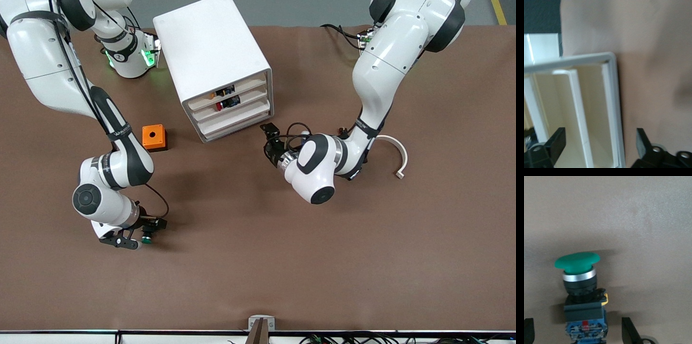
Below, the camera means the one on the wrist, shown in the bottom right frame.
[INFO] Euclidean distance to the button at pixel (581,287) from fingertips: 54mm.
